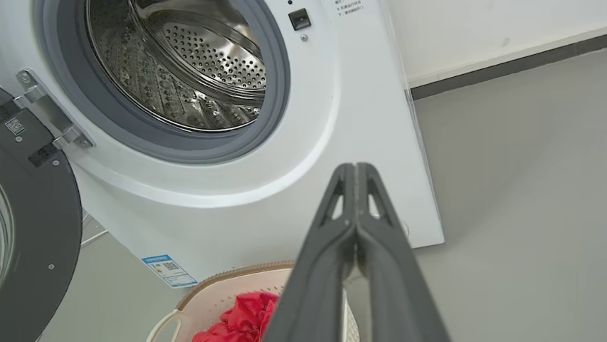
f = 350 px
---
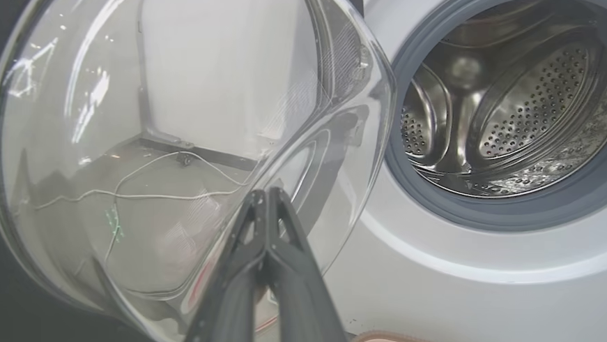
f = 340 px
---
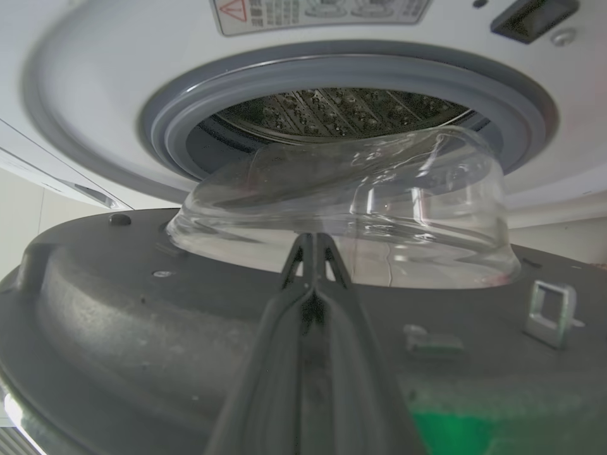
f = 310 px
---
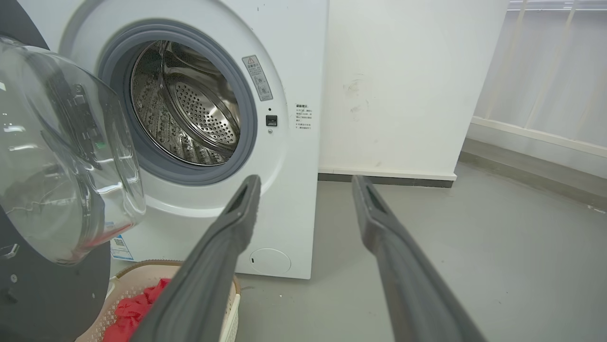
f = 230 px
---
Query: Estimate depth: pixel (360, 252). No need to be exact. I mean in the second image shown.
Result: 572 millimeters.
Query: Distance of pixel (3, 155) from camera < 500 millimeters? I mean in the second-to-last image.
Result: Yes.
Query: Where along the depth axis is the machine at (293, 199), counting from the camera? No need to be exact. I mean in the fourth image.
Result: 533 millimeters.
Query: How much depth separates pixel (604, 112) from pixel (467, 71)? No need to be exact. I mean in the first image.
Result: 249 millimeters.
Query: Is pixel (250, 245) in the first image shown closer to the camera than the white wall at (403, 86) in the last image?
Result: Yes.
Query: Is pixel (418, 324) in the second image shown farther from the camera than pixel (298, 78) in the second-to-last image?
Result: Yes.
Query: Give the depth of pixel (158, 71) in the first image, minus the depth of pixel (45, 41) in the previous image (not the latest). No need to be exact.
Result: 746 millimeters.
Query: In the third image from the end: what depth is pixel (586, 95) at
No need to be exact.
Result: 727 millimeters.
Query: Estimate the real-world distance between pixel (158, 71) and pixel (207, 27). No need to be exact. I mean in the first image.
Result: 160 millimeters.
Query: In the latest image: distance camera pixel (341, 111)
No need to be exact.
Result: 1018 millimeters.
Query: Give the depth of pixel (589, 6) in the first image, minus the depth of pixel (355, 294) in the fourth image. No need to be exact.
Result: 158 millimeters.
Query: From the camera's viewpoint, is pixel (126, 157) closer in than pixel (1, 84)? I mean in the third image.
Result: No.
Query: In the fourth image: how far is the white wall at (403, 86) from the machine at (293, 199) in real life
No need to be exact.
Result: 725 millimeters.
